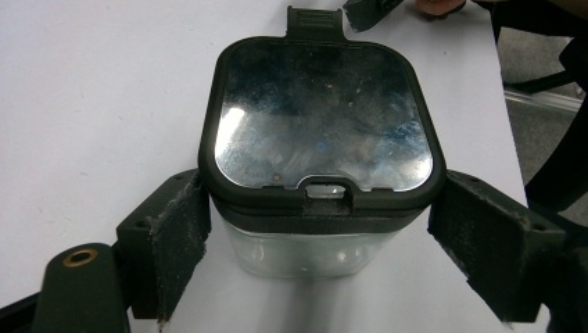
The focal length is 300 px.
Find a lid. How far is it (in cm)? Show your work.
Position in the image: (319, 120)
Edge pixels: (212, 103), (425, 105)
Size in the image = √((425 − 212)² + (105 − 103)²) = 213 px
True size ≈ 6.0 cm
Distance = focal length × true size ÷ size in the image = 300 × 6.0 ÷ 213 = 8.5 cm
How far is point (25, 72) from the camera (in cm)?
21.8
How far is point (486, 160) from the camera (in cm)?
20.0
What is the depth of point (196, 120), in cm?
20.5
